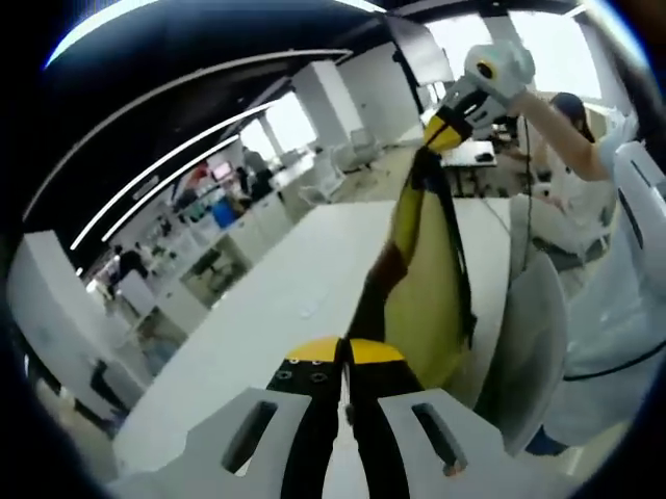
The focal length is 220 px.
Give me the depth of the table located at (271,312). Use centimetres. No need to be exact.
82 centimetres
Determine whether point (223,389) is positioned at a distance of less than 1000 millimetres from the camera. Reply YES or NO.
YES
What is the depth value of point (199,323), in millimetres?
1988 millimetres
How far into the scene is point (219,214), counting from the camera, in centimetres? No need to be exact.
227 centimetres
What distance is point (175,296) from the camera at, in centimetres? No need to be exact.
178 centimetres
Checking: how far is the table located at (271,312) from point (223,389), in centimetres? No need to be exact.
37 centimetres
